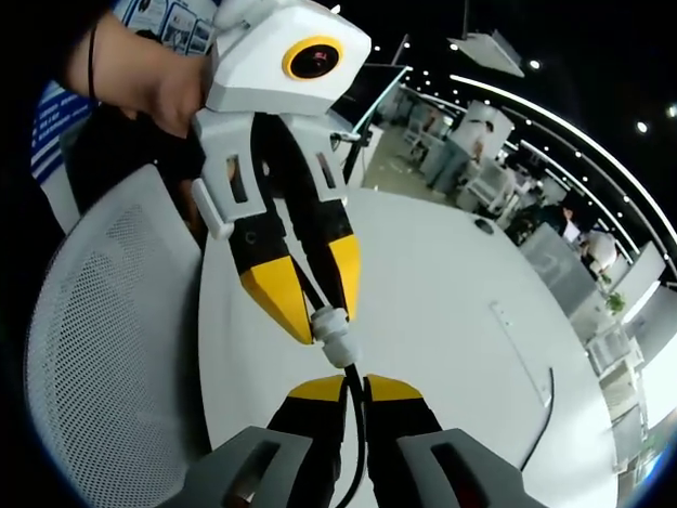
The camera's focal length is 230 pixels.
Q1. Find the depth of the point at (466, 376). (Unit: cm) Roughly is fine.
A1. about 29 cm

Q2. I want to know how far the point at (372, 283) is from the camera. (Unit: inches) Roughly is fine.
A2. about 15 in

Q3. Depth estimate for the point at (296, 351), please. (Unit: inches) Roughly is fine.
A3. about 10 in

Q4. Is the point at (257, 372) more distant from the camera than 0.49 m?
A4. no

